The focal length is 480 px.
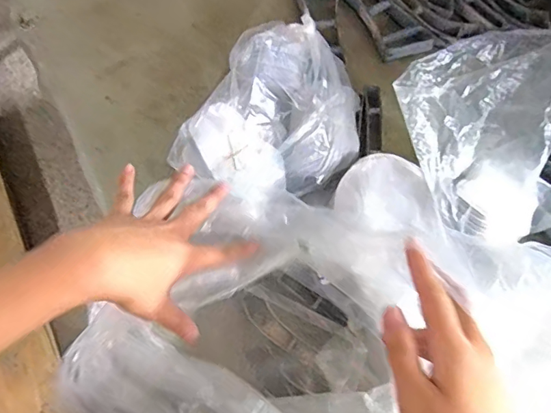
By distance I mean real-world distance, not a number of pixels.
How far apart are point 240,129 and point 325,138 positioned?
0.103 metres

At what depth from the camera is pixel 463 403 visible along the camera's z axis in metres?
0.306

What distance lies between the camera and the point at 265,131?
57.6cm

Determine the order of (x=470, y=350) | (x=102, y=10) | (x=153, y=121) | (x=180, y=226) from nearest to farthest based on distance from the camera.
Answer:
(x=470, y=350), (x=180, y=226), (x=153, y=121), (x=102, y=10)

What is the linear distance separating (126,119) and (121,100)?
0.058m

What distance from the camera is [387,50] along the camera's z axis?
69.2 cm

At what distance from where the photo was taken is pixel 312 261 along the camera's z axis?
0.551 metres

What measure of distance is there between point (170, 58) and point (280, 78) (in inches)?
9.38

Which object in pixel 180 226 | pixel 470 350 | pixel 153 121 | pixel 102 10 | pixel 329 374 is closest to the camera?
pixel 470 350

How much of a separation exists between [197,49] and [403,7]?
317mm

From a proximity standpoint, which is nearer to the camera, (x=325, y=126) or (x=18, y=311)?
(x=18, y=311)

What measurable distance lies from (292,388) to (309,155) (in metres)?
0.264

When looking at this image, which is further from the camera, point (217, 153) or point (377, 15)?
point (377, 15)

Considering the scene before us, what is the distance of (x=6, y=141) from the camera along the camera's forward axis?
1519 mm

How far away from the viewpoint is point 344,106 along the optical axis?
59.5 cm

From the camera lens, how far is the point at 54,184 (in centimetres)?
156.1

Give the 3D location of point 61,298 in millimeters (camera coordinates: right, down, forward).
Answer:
(-150, 65, 334)

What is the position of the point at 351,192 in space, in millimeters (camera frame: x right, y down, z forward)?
(87, -16, 544)

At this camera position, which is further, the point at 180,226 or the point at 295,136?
the point at 295,136

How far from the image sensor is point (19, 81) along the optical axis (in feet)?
5.374

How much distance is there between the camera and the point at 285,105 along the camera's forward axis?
0.578 meters

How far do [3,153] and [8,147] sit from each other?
3.22 inches

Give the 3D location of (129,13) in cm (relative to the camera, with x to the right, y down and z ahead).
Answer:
(-26.0, -34.4, 84.5)
